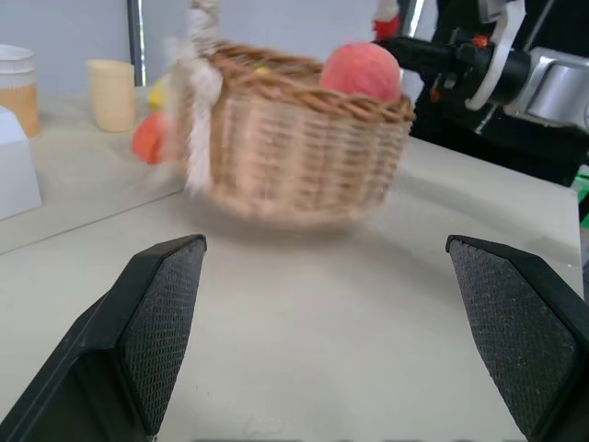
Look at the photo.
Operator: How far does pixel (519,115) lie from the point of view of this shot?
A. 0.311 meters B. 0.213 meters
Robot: A
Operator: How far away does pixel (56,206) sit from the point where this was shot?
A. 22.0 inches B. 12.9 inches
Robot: B
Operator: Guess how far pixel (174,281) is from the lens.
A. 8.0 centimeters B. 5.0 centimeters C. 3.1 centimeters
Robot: A
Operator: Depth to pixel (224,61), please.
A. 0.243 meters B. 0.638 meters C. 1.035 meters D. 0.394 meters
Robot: A
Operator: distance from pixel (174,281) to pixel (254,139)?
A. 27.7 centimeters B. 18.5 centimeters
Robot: B
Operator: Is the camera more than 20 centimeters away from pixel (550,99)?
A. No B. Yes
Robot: B
